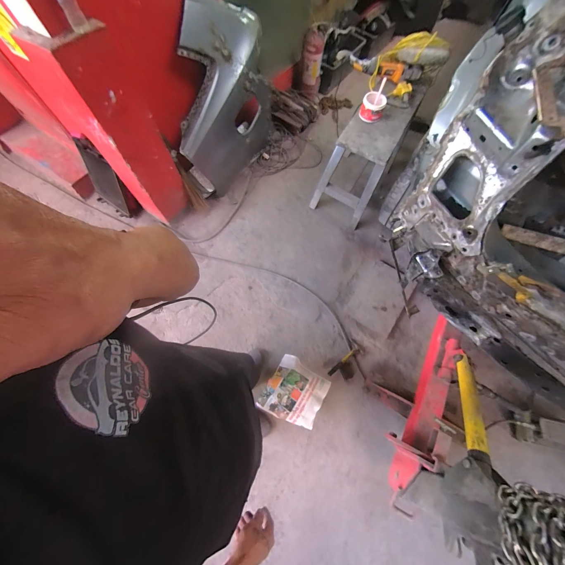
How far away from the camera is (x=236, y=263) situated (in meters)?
1.565

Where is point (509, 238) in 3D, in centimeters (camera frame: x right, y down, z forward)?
(68.5, -13.3, 72.9)

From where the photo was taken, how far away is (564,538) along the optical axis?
46.9 centimetres

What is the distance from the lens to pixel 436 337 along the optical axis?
3.916 ft

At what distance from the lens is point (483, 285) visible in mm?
690

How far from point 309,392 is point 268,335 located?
1.382 ft

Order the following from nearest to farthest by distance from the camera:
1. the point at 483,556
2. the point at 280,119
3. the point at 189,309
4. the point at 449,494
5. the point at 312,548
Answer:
the point at 483,556 < the point at 449,494 < the point at 312,548 < the point at 189,309 < the point at 280,119

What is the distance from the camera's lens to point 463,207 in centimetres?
76.0

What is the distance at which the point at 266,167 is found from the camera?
1.787 meters

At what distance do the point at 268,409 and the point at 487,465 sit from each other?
2.495 feet

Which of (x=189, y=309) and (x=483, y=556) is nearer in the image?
(x=483, y=556)

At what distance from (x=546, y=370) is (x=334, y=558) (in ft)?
3.638

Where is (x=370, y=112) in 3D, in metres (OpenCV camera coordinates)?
(0.415, -0.797, 1.133)

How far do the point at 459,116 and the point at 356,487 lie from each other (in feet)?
4.805

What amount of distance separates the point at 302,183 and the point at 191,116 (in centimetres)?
78.2

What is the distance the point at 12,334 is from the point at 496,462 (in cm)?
176.0

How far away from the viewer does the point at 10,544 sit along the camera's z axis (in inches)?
8.55

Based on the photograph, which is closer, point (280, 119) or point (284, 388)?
point (284, 388)

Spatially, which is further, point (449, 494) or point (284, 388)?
point (284, 388)

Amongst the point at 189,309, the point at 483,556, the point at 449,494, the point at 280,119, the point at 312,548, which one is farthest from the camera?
the point at 280,119

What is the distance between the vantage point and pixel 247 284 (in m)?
1.528

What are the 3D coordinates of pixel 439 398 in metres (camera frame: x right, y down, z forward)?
(0.687, 0.506, 1.053)

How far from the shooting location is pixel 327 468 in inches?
44.69
